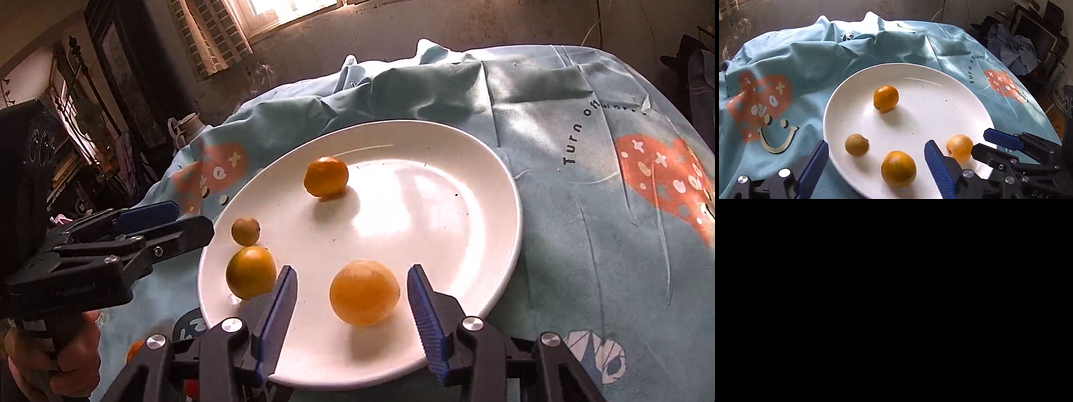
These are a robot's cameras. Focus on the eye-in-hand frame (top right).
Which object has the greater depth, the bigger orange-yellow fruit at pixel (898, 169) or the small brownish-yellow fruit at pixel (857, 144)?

small brownish-yellow fruit

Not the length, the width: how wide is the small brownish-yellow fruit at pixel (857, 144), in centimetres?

2.8

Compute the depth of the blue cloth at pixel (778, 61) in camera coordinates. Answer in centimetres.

22.8

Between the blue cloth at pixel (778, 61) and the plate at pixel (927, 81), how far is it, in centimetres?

27.6

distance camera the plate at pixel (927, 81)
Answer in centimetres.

29.4

